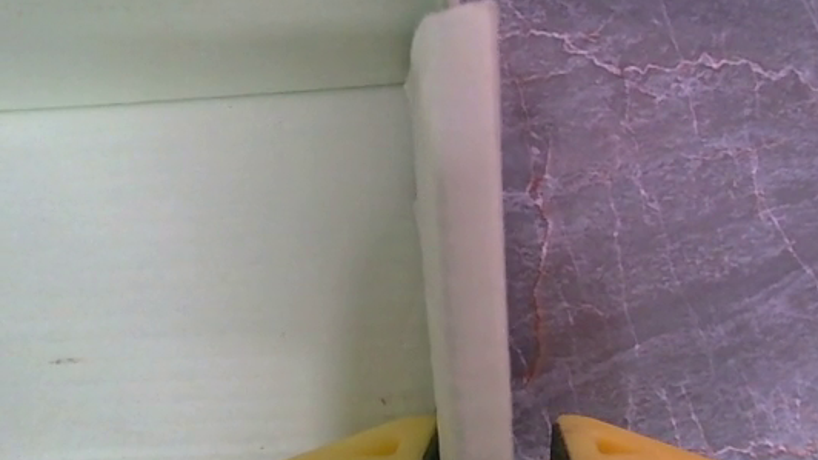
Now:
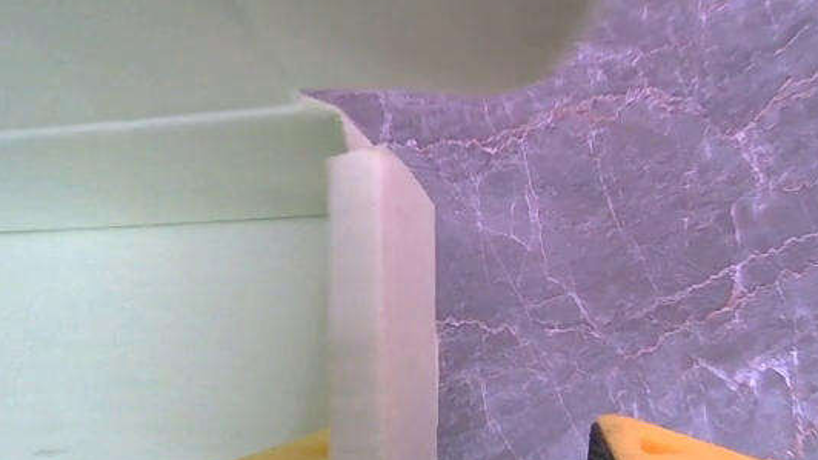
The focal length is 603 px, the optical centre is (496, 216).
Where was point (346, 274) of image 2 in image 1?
moved
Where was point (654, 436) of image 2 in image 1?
on the gripper
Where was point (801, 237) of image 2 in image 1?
out of view
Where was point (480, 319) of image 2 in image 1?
[752, 57]
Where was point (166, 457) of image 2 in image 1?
[321, 245]
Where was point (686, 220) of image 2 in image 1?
out of view
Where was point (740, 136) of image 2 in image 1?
out of view
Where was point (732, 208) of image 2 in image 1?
out of view
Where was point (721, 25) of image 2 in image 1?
out of view
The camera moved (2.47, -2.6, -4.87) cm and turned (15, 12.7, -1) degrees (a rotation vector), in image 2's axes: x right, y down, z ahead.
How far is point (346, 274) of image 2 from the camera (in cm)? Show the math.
In image 1: it moved, so can't triangulate
Depth ~ 5.8 cm
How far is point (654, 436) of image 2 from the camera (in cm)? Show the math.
In image 1: it moves with the camera, so can't triangulate
Depth ~ 8.2 cm
